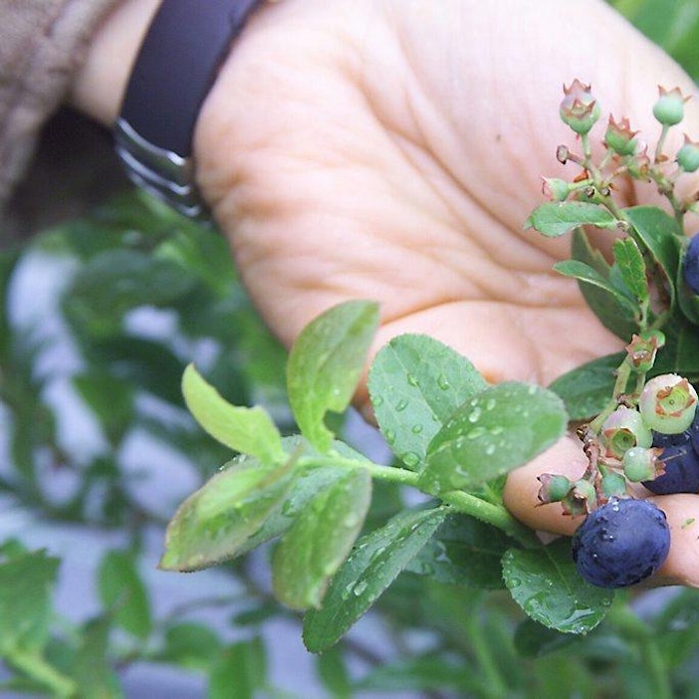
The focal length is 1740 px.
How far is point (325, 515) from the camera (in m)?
0.218
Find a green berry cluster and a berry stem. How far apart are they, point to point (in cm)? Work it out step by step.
Green berry cluster: at (633, 152), depth ≈ 26.1 cm
Berry stem: at (447, 497), depth ≈ 23.8 cm
Gap in the image plane ≈ 5.7 cm
Depth gap = 26.1 - 23.8 = 2.3 cm
Total distance = √(gap in the image plane² + depth gap²) = √(5.7² + 2.3²) = 6.1 cm
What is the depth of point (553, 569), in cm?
24.8
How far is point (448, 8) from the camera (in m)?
0.329
